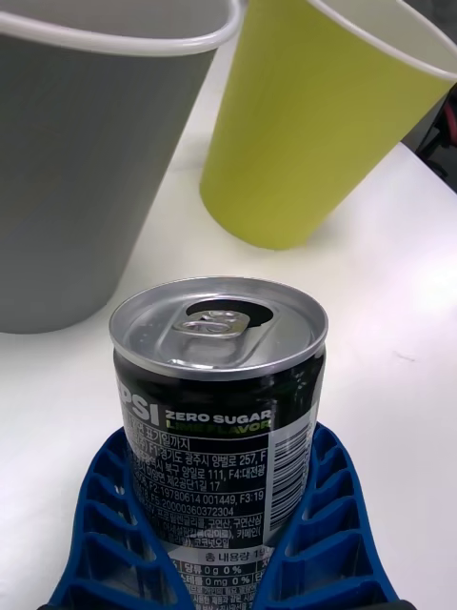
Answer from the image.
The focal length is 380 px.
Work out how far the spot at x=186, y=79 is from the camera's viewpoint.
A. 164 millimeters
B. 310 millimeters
A
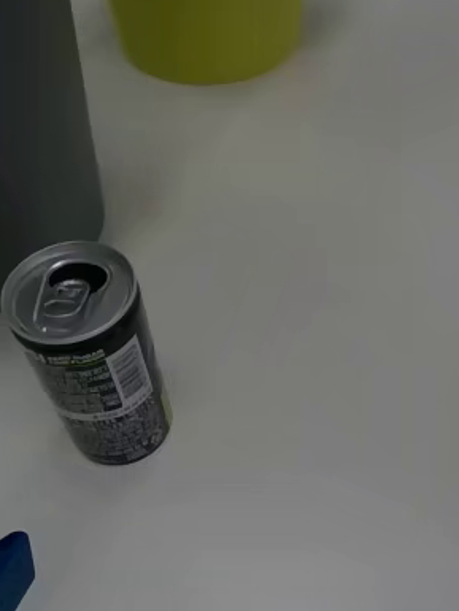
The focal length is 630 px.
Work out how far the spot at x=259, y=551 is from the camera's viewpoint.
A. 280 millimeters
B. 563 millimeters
A
